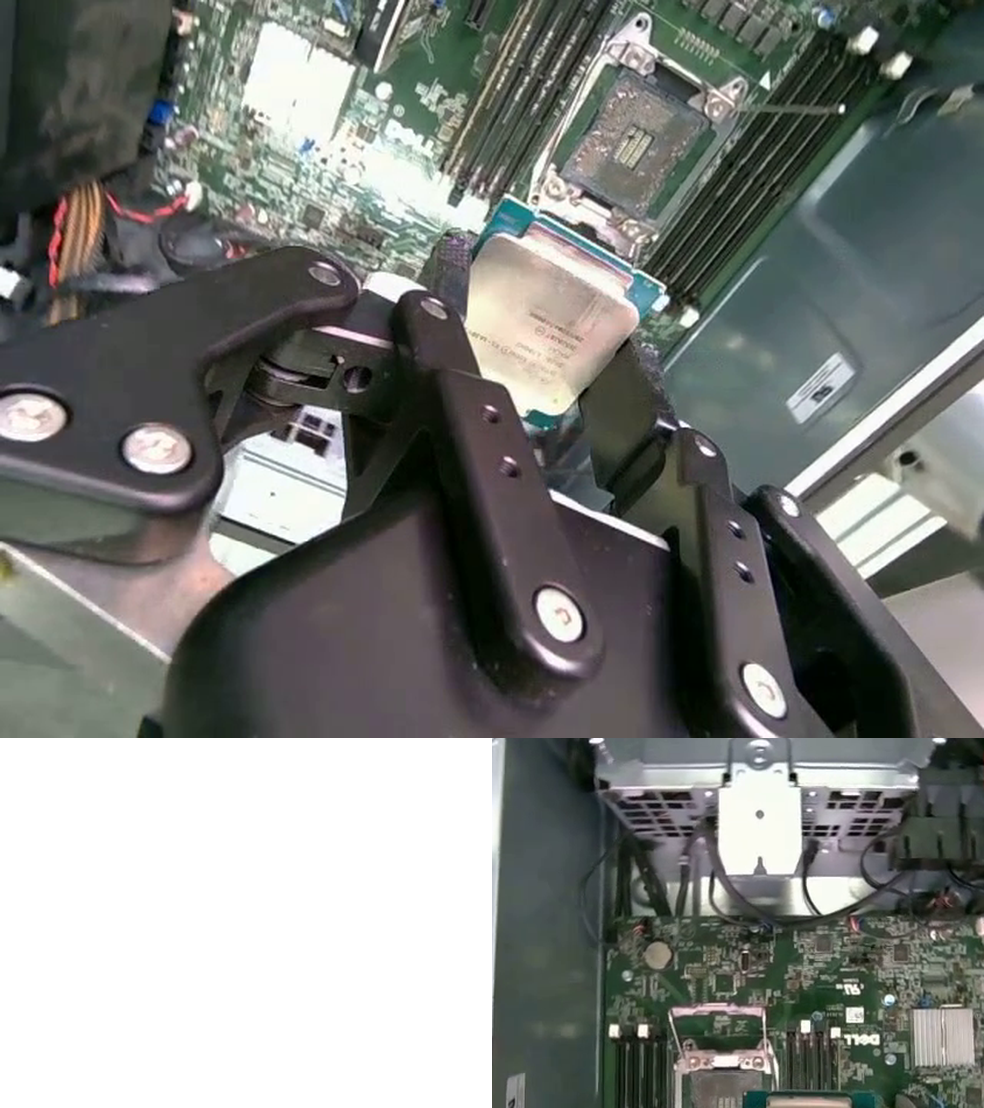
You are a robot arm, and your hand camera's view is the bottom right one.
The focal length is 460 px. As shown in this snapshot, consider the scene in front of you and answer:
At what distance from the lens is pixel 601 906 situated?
35.4 cm

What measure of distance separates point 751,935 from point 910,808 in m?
0.142

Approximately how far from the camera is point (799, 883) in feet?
1.198

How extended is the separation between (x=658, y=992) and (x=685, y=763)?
0.528ft

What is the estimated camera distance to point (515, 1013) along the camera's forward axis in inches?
8.96

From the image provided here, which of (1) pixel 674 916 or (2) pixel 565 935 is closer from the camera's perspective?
(2) pixel 565 935

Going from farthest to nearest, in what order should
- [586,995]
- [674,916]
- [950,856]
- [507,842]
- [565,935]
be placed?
1. [674,916]
2. [586,995]
3. [565,935]
4. [950,856]
5. [507,842]

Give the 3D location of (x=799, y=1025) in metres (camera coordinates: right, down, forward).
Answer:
(0.043, 0.072, 0.320)

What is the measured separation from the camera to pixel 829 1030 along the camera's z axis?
32.8 cm

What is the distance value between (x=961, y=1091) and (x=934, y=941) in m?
0.112

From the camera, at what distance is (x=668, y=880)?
37.8cm

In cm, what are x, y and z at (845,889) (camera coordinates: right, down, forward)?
(8.5, -2.7, 36.2)

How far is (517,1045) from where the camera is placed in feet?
0.766

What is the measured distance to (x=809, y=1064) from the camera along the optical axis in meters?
0.325

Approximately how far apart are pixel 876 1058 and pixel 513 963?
0.796ft

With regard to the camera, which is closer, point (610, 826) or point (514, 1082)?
point (514, 1082)

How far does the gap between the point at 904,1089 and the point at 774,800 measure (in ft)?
0.726

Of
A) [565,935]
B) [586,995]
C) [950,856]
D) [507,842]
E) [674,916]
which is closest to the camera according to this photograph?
[507,842]

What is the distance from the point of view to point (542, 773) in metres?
0.265

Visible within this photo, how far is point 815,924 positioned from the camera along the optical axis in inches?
13.29

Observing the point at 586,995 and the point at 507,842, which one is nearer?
the point at 507,842

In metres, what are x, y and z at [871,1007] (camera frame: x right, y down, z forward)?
(0.099, 0.062, 0.332)

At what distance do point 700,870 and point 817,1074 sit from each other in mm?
181
